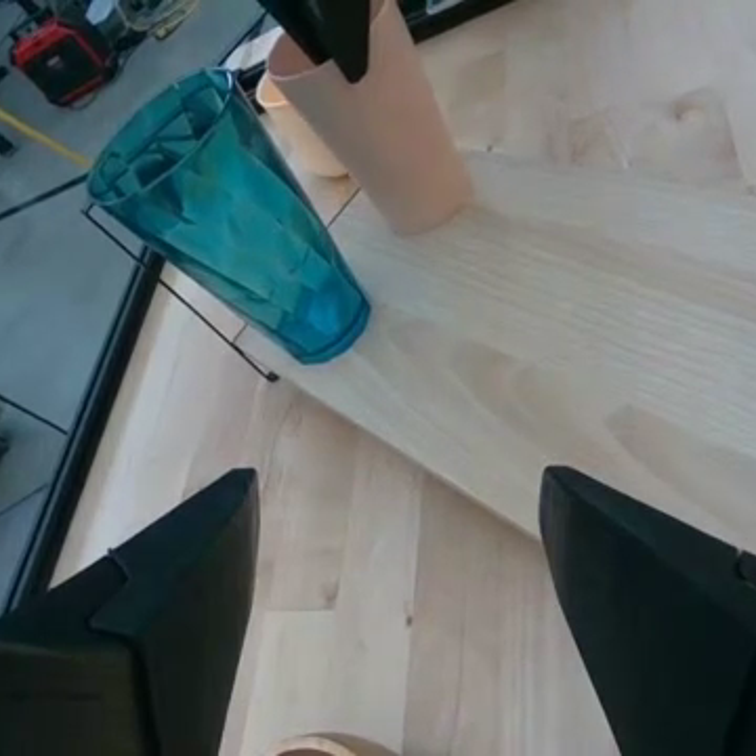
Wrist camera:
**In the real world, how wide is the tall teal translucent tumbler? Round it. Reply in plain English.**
It's about 7 cm across.

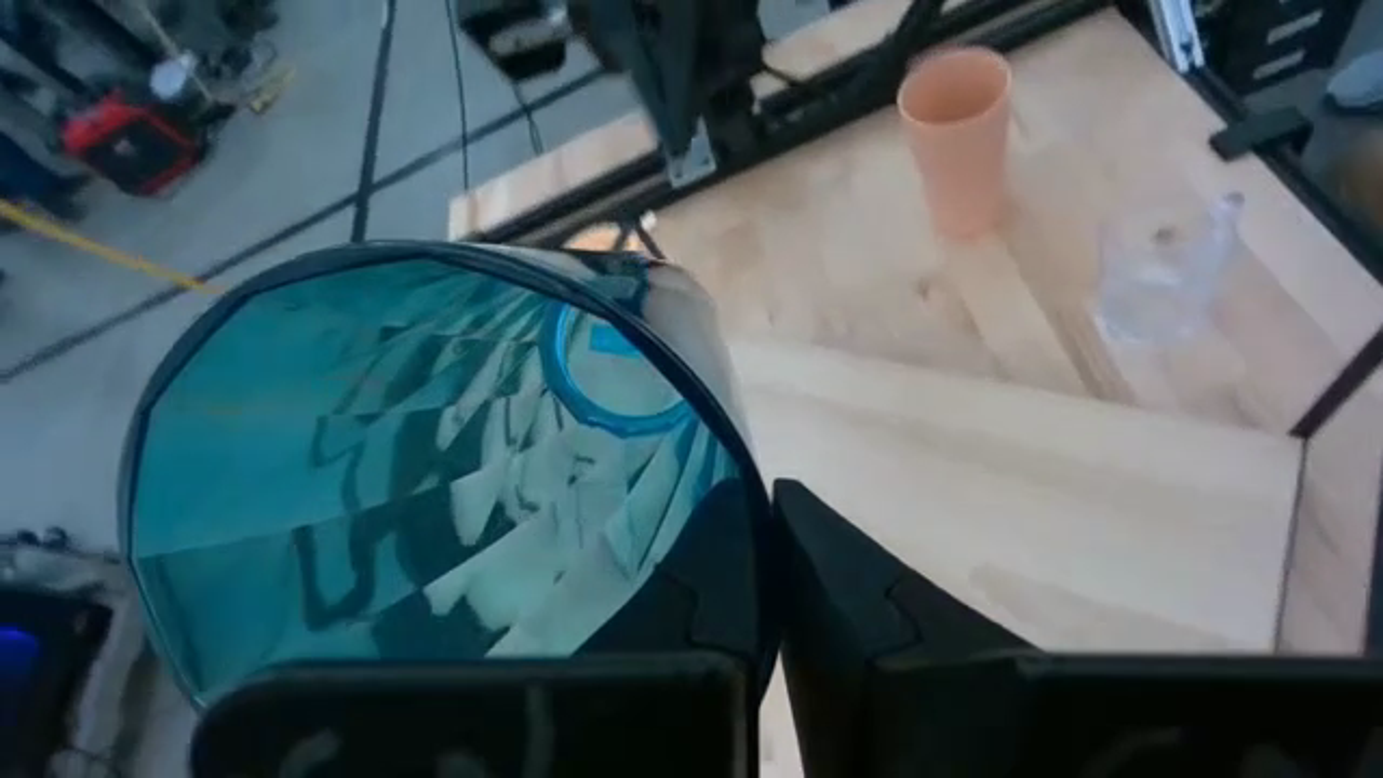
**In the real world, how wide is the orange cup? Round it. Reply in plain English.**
It's about 7 cm across.

